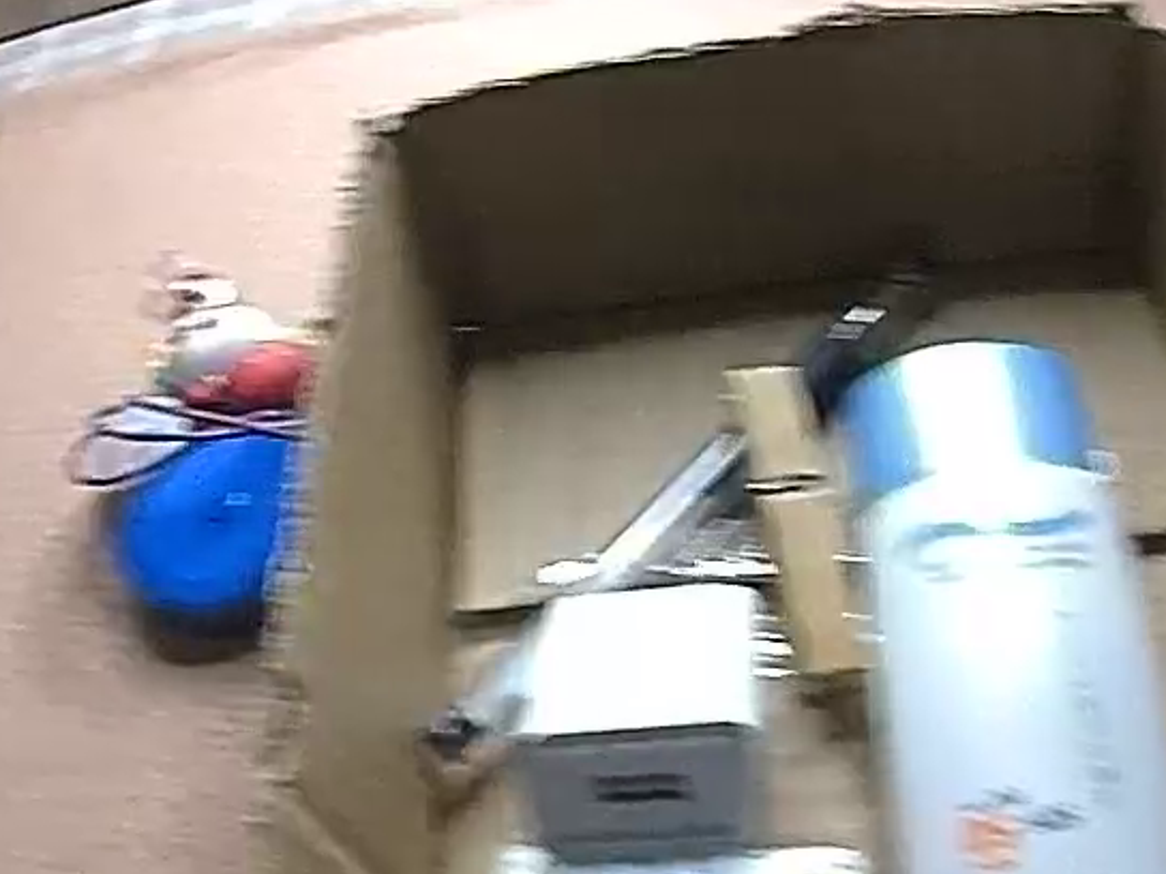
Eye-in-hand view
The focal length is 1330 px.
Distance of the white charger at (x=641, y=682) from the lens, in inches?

~7.8 in

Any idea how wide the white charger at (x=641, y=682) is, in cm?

~3.4 cm

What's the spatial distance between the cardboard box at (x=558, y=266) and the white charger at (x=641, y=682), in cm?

~12.3 cm

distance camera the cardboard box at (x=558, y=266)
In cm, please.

~28.4 cm

